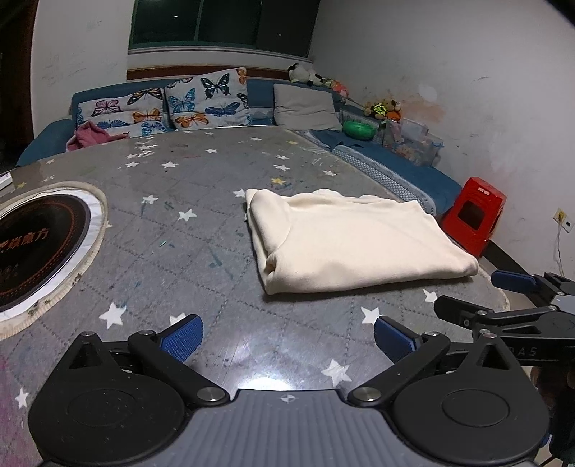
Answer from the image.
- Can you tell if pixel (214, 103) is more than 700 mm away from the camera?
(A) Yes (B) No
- (A)
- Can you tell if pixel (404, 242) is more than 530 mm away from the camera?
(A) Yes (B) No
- (B)
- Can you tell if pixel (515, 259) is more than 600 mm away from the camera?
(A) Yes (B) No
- (A)
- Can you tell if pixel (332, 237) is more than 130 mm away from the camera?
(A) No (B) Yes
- (B)
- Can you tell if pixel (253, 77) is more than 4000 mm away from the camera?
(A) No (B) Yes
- (A)
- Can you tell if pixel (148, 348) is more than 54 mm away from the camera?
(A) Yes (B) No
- (A)
